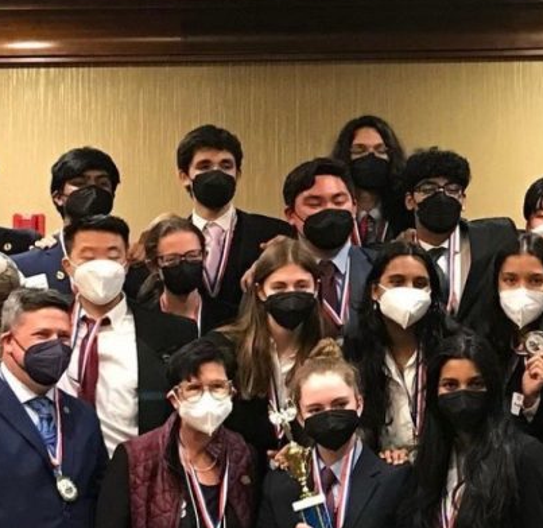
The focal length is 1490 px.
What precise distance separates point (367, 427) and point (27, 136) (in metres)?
3.60

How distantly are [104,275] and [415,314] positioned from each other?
912 millimetres

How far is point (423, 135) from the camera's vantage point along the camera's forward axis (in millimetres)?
7069

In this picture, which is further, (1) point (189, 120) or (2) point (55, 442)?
(1) point (189, 120)

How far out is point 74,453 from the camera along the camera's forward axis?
162 inches

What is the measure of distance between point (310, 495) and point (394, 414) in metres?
0.43

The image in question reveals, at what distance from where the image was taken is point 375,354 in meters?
4.25

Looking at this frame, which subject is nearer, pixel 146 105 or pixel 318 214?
pixel 318 214

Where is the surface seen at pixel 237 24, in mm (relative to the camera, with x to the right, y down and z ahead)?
(-156, -1127, 7068)

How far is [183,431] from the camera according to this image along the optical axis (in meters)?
4.07

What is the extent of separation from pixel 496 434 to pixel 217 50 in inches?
143

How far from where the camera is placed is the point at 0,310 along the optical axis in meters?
4.55

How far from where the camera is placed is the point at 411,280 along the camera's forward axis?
4239mm

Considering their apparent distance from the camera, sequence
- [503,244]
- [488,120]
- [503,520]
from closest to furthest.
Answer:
[503,520] → [503,244] → [488,120]

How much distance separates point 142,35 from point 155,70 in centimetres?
18

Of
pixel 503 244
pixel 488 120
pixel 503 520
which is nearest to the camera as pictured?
pixel 503 520

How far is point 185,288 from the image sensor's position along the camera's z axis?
4.61 m

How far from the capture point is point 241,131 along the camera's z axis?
7152 millimetres

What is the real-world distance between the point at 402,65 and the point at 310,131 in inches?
21.1

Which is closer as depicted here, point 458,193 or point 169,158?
point 458,193

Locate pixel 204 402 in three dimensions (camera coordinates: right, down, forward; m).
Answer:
(-0.18, 0.37, 3.97)

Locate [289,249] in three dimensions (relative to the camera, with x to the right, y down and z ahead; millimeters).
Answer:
(52, -41, 4349)

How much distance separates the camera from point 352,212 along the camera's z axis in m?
4.72
